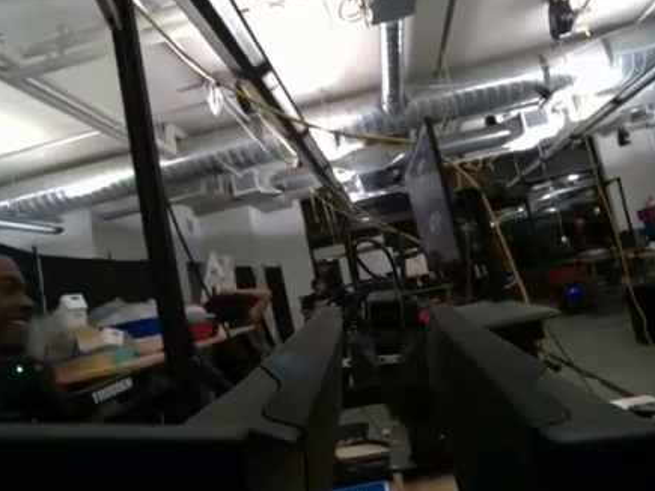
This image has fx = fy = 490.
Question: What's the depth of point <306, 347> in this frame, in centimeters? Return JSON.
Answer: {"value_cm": 8.4}

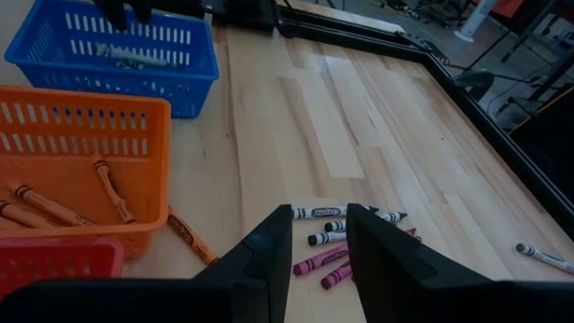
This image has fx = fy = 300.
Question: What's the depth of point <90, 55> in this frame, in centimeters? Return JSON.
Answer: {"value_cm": 32.1}

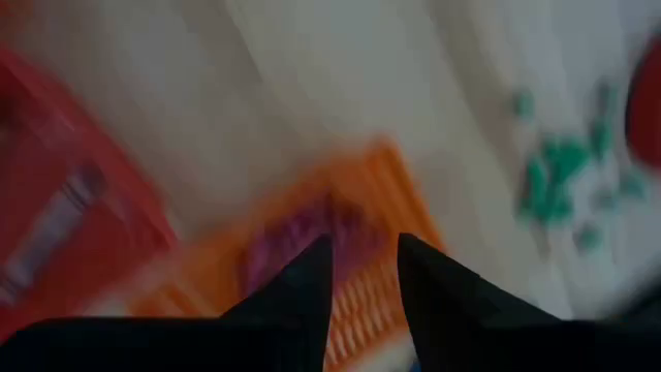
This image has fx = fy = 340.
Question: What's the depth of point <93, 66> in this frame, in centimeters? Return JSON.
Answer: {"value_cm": 17.0}

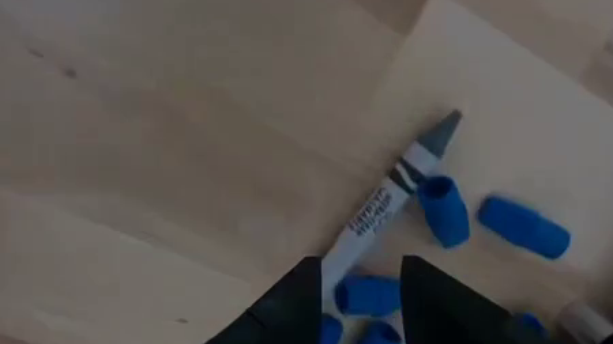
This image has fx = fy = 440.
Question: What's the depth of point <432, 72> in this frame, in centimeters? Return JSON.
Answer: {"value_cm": 11.6}

